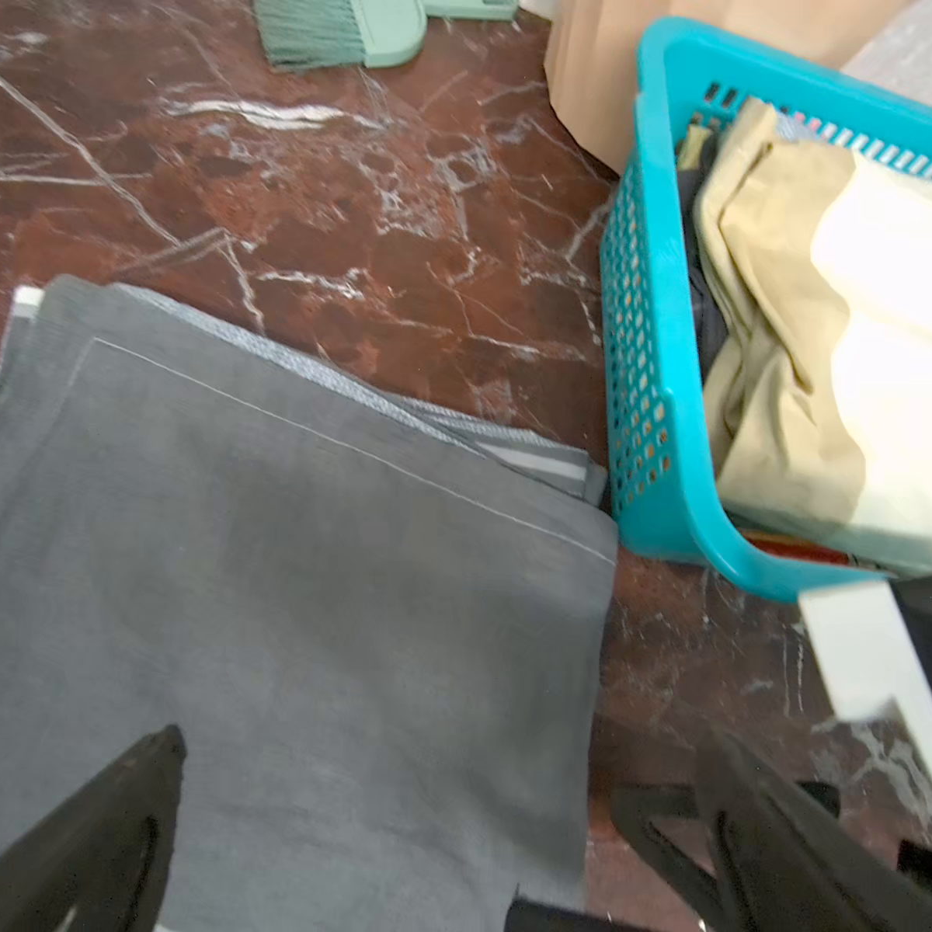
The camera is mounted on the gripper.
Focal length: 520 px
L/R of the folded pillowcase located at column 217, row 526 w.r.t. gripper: Left
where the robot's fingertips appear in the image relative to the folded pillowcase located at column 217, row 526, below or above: Below
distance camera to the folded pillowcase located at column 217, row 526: 230 millimeters
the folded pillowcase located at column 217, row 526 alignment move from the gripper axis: 95 millimeters to the left, 40 millimeters down
